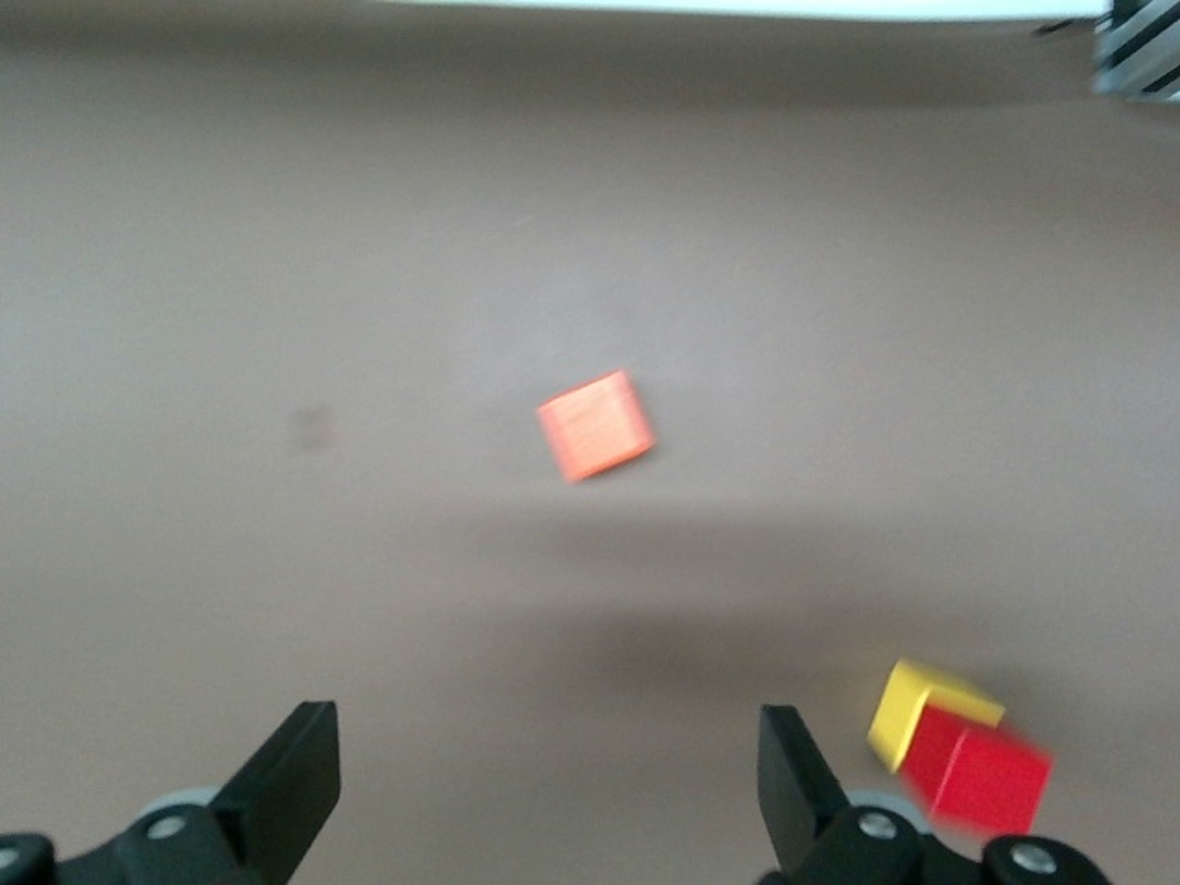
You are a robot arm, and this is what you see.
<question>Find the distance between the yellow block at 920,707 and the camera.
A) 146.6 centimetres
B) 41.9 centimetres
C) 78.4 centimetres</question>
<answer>B)</answer>
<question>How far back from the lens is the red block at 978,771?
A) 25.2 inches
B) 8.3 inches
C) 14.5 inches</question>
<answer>C)</answer>
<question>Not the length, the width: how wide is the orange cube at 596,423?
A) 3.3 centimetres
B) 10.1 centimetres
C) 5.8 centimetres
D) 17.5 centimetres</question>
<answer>C)</answer>
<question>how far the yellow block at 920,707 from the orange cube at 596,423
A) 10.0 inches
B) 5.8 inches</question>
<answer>A)</answer>
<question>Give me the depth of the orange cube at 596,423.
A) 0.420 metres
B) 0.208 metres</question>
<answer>A)</answer>
